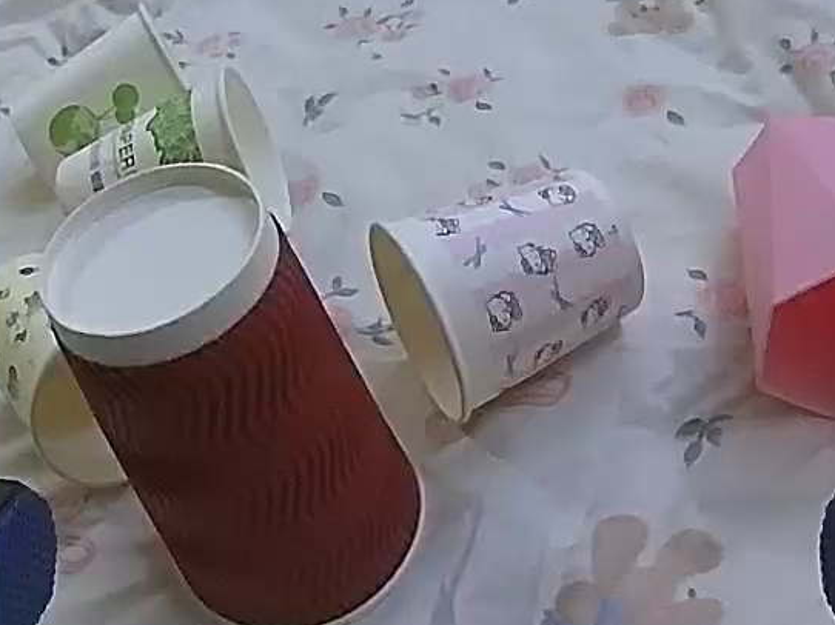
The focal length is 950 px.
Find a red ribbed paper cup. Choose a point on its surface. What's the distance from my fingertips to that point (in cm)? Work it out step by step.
Where the fingertips would meet: pixel (444, 480), depth ≈ 12.9 cm
Red ribbed paper cup: pixel (230, 401), depth ≈ 21.3 cm
Forward = object depth - fingertip depth = 21.3 - 12.9 = 8.4 cm
Right of the fingertips ≈ -4.9 cm
Down from the fingertips ≈ 0.5 cm
Total distance = √(forward² + right² + down²) = √(8.4² + (-4.9)² + 0.5²) = 9.7 cm
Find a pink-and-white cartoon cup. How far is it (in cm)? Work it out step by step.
Location: (513, 282)
Edge pixels: (474, 203), (553, 362)
Size in pixels = √((553 - 474)² + (362 - 203)²) = 178 px
Real size ≈ 5.5 cm
Depth = focal length · real size / size in pixels = 950 · 5.5 / 178 = 29.4 cm
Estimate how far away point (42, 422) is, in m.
0.28
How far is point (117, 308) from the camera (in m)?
0.20
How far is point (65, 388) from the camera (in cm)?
28.6
